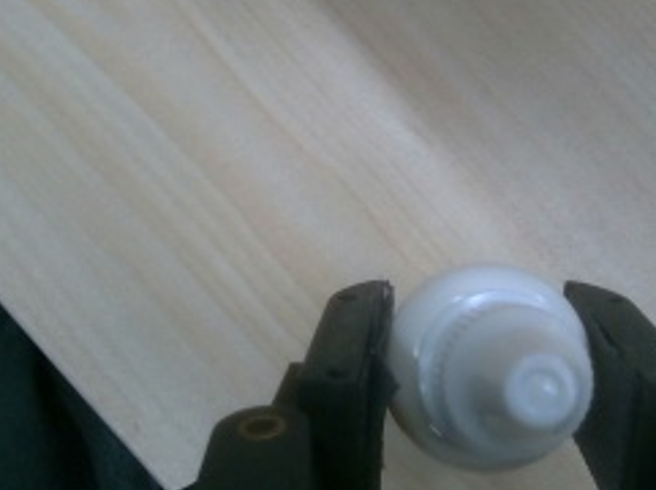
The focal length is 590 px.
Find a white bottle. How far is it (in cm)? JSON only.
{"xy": [491, 371], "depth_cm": 7.3}
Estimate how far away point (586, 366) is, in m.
0.07
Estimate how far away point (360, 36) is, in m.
0.14
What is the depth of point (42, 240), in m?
0.13
